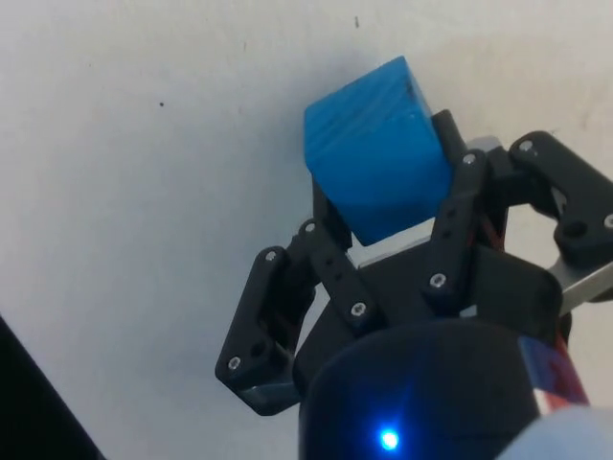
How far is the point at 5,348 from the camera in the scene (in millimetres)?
457

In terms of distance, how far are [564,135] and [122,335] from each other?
33.1cm

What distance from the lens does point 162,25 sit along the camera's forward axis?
29.7cm

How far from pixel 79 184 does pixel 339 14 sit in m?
0.186

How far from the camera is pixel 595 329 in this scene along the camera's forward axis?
408 mm

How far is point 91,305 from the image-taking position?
42.3 cm

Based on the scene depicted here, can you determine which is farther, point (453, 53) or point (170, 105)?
point (170, 105)

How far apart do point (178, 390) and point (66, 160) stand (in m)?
0.217

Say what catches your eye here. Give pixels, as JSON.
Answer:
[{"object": "block", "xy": [378, 152]}]

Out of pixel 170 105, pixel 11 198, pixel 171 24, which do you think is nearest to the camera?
pixel 171 24

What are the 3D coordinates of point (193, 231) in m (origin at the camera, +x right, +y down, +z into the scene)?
(-0.074, -0.006, 0.376)

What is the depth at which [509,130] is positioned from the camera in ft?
1.053

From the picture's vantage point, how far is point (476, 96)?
0.310 meters

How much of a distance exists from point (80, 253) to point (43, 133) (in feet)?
0.291

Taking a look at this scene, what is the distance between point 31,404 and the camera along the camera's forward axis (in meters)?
0.498

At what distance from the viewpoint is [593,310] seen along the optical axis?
39.8 cm

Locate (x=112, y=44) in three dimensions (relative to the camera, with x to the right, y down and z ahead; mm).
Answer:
(-101, -101, 304)

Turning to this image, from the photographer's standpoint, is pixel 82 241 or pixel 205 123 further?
pixel 82 241
